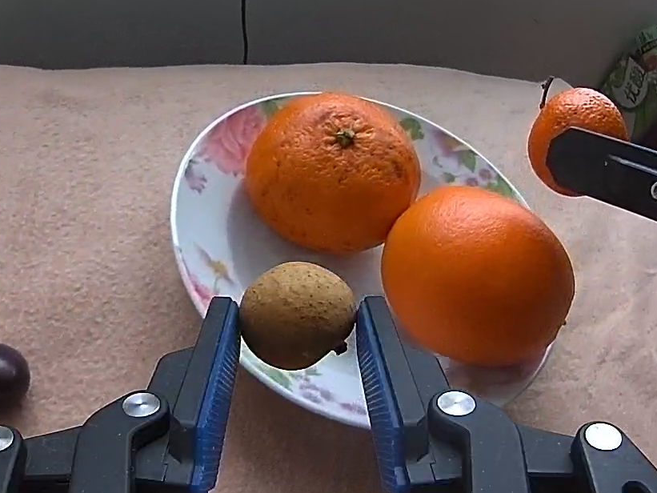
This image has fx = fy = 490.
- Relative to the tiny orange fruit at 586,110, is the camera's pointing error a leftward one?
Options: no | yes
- yes
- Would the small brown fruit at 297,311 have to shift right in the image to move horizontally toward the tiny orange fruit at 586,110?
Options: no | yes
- yes
